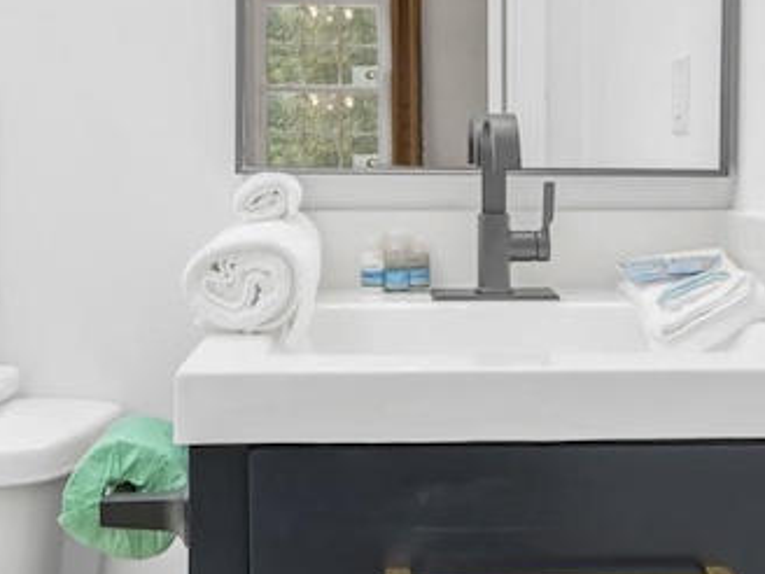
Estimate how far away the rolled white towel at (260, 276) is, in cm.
123.8
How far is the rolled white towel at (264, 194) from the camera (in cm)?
148.4
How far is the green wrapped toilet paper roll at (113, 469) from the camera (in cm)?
127.7
